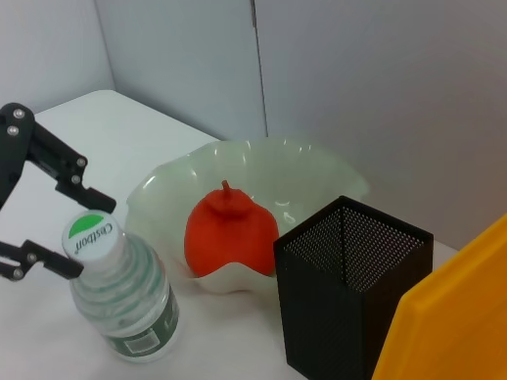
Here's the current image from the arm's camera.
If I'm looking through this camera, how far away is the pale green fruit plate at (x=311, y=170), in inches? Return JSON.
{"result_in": 23.0}
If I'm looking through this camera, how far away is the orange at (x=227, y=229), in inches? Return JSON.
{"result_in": 19.9}
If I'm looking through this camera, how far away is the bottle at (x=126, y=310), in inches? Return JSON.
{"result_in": 16.6}
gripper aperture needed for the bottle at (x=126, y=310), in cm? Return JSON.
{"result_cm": 6.8}
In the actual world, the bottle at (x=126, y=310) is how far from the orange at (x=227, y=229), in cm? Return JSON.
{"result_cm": 12.1}
